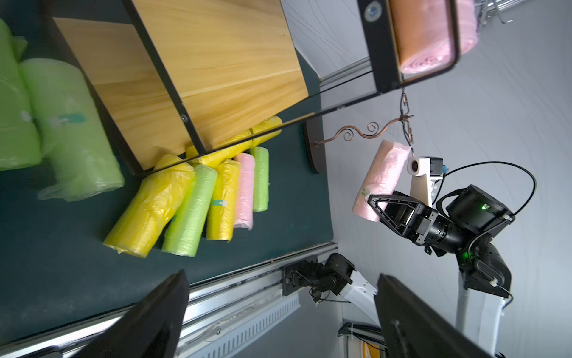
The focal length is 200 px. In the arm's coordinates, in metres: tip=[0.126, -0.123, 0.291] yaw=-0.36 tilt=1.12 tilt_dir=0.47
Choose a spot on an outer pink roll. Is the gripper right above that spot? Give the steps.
Outer pink roll: at (392, 155)
Where the gripper would land: (102, 251)
Gap right in the image ≈ 0.296 m
Gap up in the image ≈ 0.140 m
Image right, in the arm's axes = (cos(yaw), sin(yaw)) = (cos(-0.36), sin(-0.36)) = (0.936, -0.352)
Image up, in the arm's axes = (-sin(yaw), cos(yaw)) = (0.352, 0.936)
Move = gap right * image right + gap up * image up = 0.296 * (0.936, -0.352) + 0.140 * (0.352, 0.936) = (0.326, 0.027) m
New position = tip + move = (0.126, -0.123) + (0.326, 0.027) = (0.452, -0.096) m
Distance to move = sqrt(0.326^2 + 0.027^2) = 0.327 m
Lined up (within 0.02 m)? 0.327 >= 0.02, so no
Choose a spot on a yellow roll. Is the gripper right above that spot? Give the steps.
Yellow roll: at (134, 234)
Where the gripper would land: (102, 251)
Gap right in the image ≈ 0.017 m
Gap up in the image ≈ 0.019 m
Image right, in the arm's axes = (cos(yaw), sin(yaw)) = (cos(-0.36), sin(-0.36)) = (0.936, -0.352)
Image up, in the arm's axes = (-sin(yaw), cos(yaw)) = (0.352, 0.936)
Move = gap right * image right + gap up * image up = 0.017 * (0.936, -0.352) + 0.019 * (0.352, 0.936) = (0.023, 0.012) m
New position = tip + move = (0.126, -0.123) + (0.023, 0.012) = (0.149, -0.111) m
Distance to move = sqrt(0.023^2 + 0.012^2) = 0.026 m
Lined up (within 0.02 m)? 0.026 >= 0.02, so no
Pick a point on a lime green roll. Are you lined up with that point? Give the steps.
Lime green roll: at (183, 233)
Where the gripper would land: (102, 251)
Gap right in the image ≈ 0.083 m
Gap up in the image ≈ 0.021 m
Image right, in the arm's axes = (cos(yaw), sin(yaw)) = (cos(-0.36), sin(-0.36)) = (0.936, -0.352)
Image up, in the arm's axes = (-sin(yaw), cos(yaw)) = (0.352, 0.936)
Move = gap right * image right + gap up * image up = 0.083 * (0.936, -0.352) + 0.021 * (0.352, 0.936) = (0.085, -0.010) m
New position = tip + move = (0.126, -0.123) + (0.085, -0.010) = (0.211, -0.133) m
Distance to move = sqrt(0.085^2 + (-0.010)^2) = 0.086 m
Lined up (within 0.02 m)? 0.086 >= 0.02, so no
